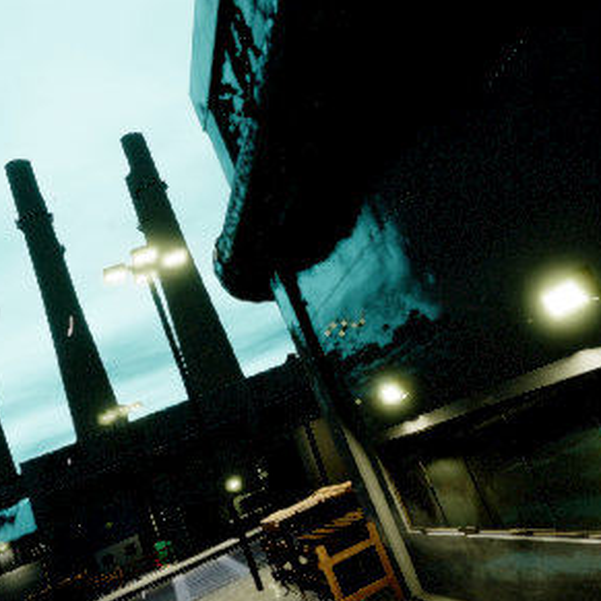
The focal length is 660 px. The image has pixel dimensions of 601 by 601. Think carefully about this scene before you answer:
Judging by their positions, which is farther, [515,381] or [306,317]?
[306,317]

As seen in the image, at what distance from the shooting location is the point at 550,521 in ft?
23.7

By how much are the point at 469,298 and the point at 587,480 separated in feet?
6.78

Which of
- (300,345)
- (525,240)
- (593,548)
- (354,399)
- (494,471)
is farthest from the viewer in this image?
(300,345)

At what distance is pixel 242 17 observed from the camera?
1049cm

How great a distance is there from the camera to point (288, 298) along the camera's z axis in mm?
12651

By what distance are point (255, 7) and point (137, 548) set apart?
148 feet

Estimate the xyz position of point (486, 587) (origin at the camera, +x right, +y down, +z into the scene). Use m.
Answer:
(2.50, 3.80, 9.03)

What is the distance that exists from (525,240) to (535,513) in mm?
3385

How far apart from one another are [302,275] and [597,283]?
24.0 feet

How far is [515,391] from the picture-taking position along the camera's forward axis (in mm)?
6755

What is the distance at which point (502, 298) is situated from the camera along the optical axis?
6404 millimetres

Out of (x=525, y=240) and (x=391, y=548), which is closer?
(x=525, y=240)

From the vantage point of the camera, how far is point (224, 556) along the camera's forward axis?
117 feet

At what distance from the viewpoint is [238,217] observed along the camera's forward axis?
9.95 meters

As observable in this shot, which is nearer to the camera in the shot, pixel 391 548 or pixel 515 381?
pixel 515 381

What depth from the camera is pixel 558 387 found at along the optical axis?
6.22 meters

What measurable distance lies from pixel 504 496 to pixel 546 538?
2.58 feet

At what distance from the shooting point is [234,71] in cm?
1164

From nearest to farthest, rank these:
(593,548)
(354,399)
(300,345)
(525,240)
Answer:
(525,240) → (593,548) → (354,399) → (300,345)

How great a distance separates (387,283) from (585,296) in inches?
150

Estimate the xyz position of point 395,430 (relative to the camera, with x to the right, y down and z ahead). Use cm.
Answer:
(148, 197, 1026)

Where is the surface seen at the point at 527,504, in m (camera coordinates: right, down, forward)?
(2.57, 2.28, 7.54)
